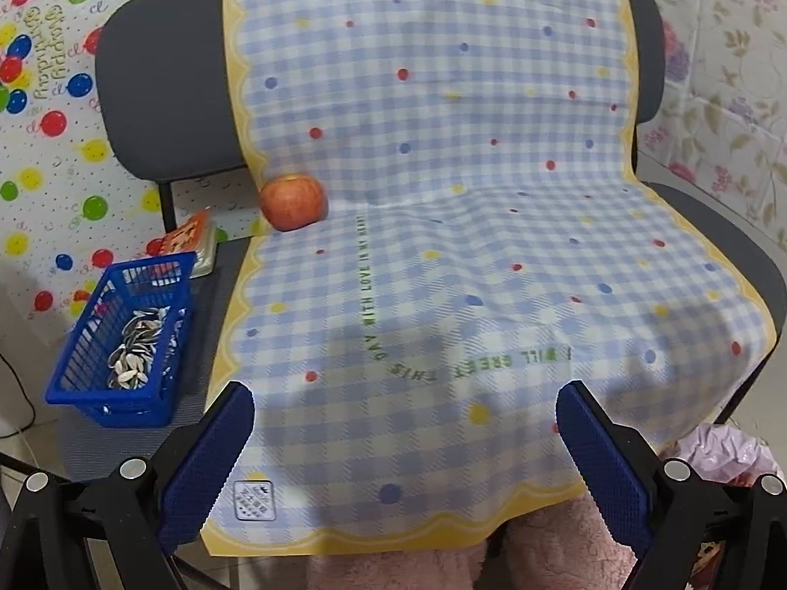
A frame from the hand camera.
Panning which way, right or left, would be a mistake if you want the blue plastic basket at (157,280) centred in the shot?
Right.

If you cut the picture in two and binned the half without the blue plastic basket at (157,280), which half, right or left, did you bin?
Right.

